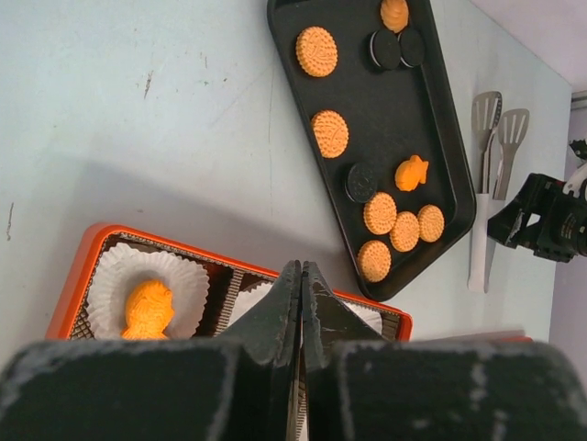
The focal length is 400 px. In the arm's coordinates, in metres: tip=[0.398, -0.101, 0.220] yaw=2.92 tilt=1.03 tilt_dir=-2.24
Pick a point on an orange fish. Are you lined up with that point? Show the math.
Orange fish: at (148, 305)
Where the gripper would land if lowered vertically: (173, 248)
Offset right in the picture ≈ -0.010 m
Offset up in the picture ≈ -0.043 m
Picture right, in the arm's axes = (cos(yaw), sin(yaw)) = (cos(2.92), sin(2.92)) = (-0.976, 0.220)
Picture up, in the arm's axes = (-sin(yaw), cos(yaw)) = (-0.220, -0.976)
Move = offset right × picture right + offset up × picture up = -0.010 × (-0.976, 0.220) + (-0.043) × (-0.220, -0.976) = (0.019, 0.040) m
New position = tip + move = (0.398, -0.101) + (0.019, 0.040) = (0.417, -0.061) m
Distance to move = √(0.019² + 0.040²) = 0.044 m
Lined up (within 0.02 m)? 0.044 ≥ 0.02, so no
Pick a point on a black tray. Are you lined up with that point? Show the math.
Black tray: at (393, 105)
Where the gripper would land if lowered vertically: (173, 248)
Offset right in the picture ≈ 0.278 m
Offset up in the picture ≈ 0.159 m
Picture right, in the arm's axes = (cos(yaw), sin(yaw)) = (cos(2.92), sin(2.92)) = (-0.976, 0.220)
Picture up, in the arm's axes = (-sin(yaw), cos(yaw)) = (-0.220, -0.976)
Move = offset right × picture right + offset up × picture up = 0.278 × (-0.976, 0.220) + 0.159 × (-0.220, -0.976) = (-0.306, -0.094) m
New position = tip + move = (0.398, -0.101) + (-0.306, -0.094) = (0.092, -0.195) m
Distance to move = √((-0.306)² + (-0.094)²) = 0.320 m
Lined up (within 0.02 m)? 0.320 ≥ 0.02, so no
